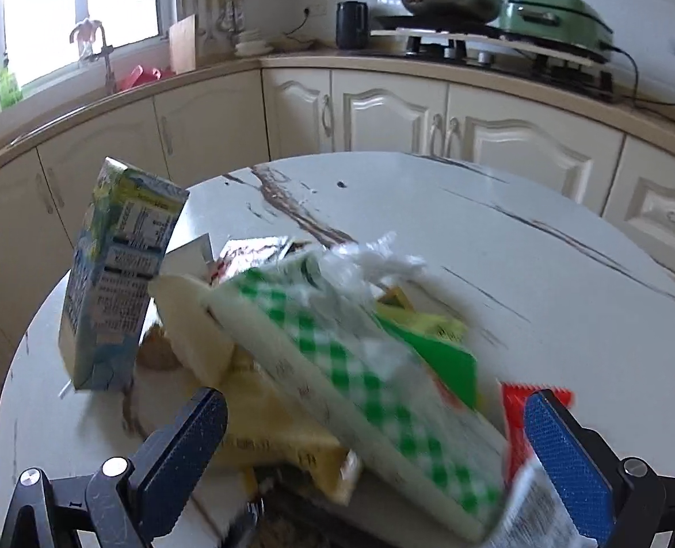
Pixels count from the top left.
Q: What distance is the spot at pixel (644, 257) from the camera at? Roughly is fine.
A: Roughly 24 centimetres from the viewpoint.
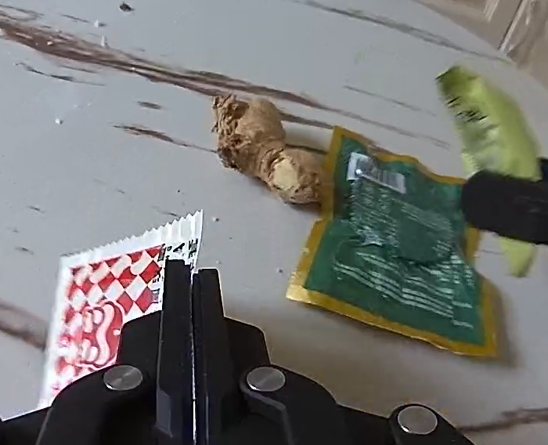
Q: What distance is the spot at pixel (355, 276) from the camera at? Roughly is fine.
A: Roughly 20 centimetres from the viewpoint.
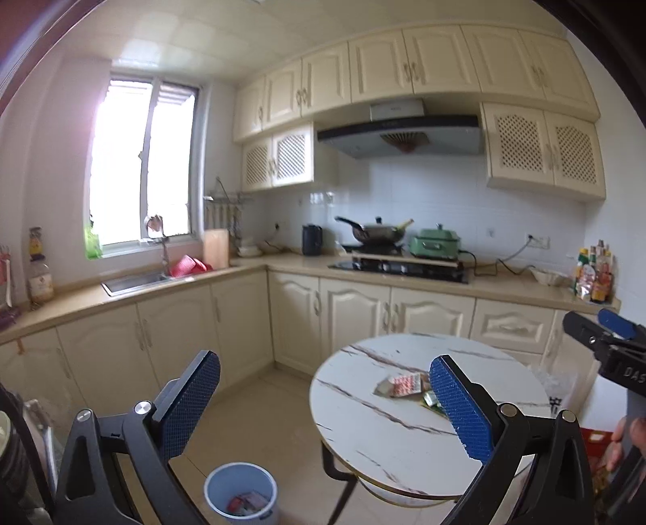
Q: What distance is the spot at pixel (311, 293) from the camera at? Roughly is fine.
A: Roughly 147 centimetres from the viewpoint.
